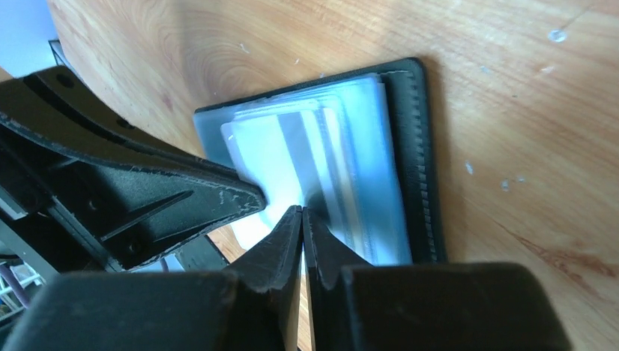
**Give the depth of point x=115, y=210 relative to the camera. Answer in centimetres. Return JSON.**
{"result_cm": 16.0}

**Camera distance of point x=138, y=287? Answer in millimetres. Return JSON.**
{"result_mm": 33}

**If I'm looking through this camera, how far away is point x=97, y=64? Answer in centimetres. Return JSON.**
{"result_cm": 36.7}

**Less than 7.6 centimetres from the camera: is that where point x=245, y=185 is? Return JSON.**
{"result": false}

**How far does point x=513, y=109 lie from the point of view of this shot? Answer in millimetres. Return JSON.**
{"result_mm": 84}

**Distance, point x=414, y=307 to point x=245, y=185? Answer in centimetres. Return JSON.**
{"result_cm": 13.6}

